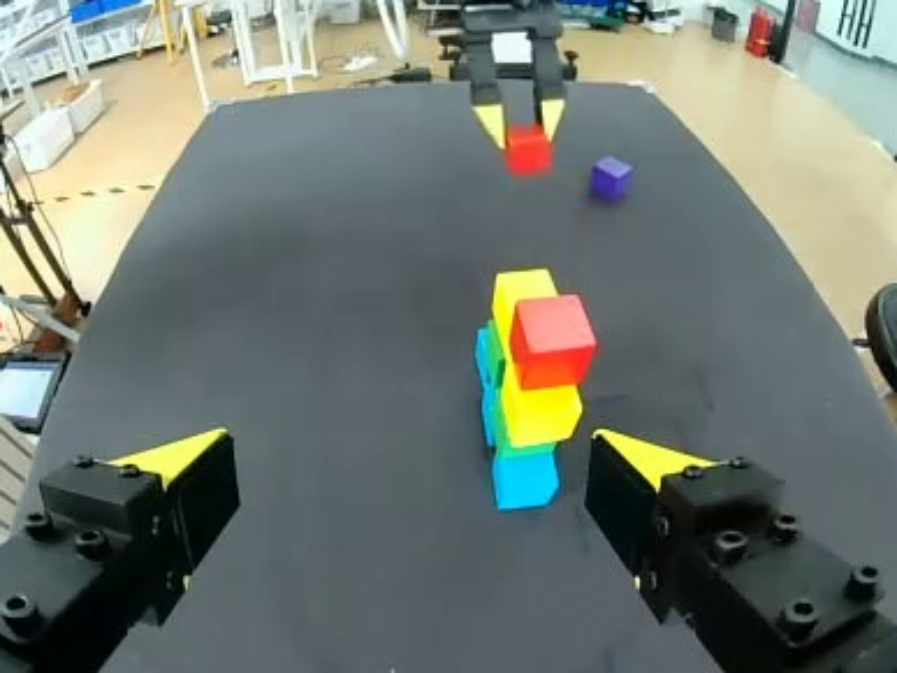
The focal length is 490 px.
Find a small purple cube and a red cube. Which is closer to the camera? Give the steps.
Small purple cube: at (613, 172), depth ≈ 45.9 cm
Red cube: at (550, 339), depth ≈ 19.9 cm
Depths: 19.9 < 45.9
Answer: red cube
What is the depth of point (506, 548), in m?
0.236
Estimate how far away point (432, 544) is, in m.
0.240
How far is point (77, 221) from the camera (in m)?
1.807
